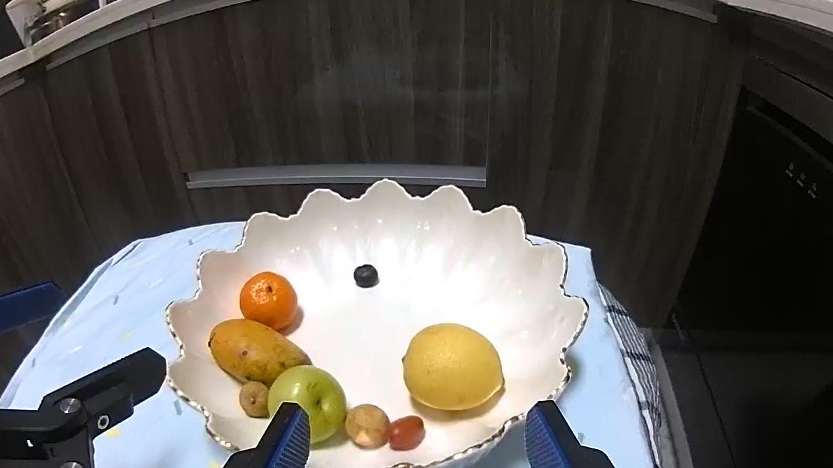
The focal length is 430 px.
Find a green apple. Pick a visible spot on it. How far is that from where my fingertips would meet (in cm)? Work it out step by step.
Where the fingertips would meet: pixel (421, 415), depth ≈ 12.9 cm
Green apple: pixel (306, 387), depth ≈ 23.8 cm
Ahead = object depth − fingertip depth = 23.8 − 12.9 = 10.9 cm
Right of the fingertips ≈ -6.4 cm
Down from the fingertips ≈ 1.5 cm
Total distance = √(ahead² + right² + down²) = √(10.9² + (-6.4)² + 1.5²) = 12.7 cm
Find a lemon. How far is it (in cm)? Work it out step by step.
Pixel: (451, 368)
Opposite edges: (403, 369), (501, 363)
Apparent size = √((501 − 403)² + (369 − 363)²) = 98 px
True size ≈ 5.9 cm
Depth = focal length × true size ÷ apparent size = 430 × 5.9 ÷ 98 = 25.9 cm
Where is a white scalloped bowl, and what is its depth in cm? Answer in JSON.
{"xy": [446, 260], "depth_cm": 37.1}
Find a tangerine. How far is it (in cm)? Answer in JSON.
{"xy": [268, 298], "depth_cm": 31.2}
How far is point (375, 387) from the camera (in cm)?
29.5
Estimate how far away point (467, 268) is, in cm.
36.0
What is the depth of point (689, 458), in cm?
62.5
